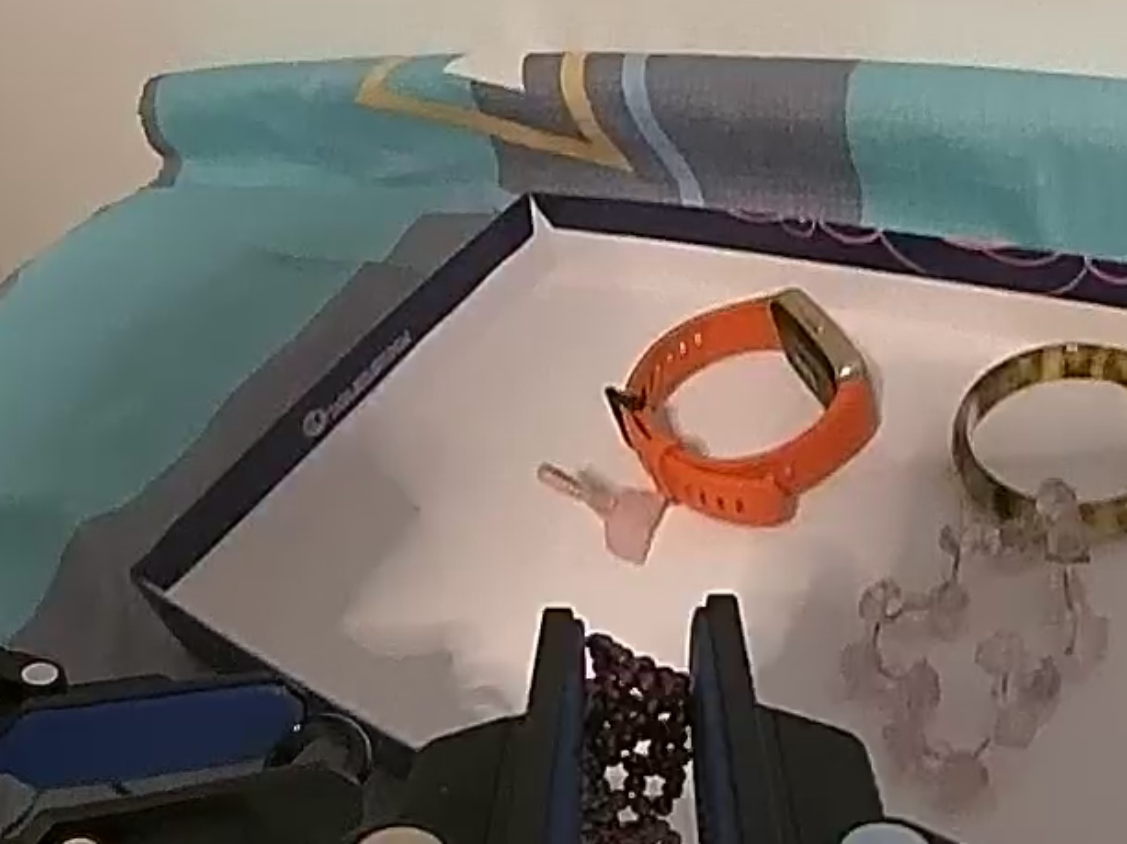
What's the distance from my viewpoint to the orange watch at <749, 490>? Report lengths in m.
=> around 0.266 metres
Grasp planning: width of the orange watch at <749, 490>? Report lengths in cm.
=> around 6.2 centimetres
